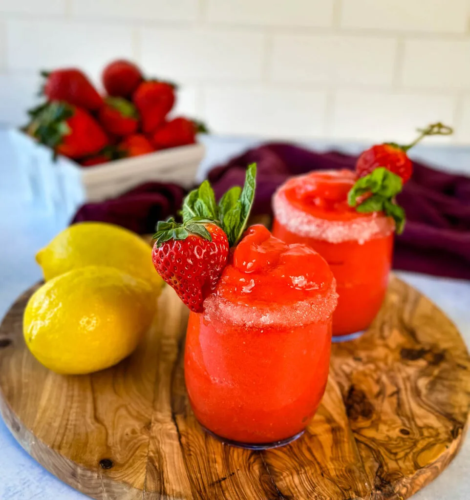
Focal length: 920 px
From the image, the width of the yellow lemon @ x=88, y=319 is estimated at 5.8cm.
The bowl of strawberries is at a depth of 76.9cm.
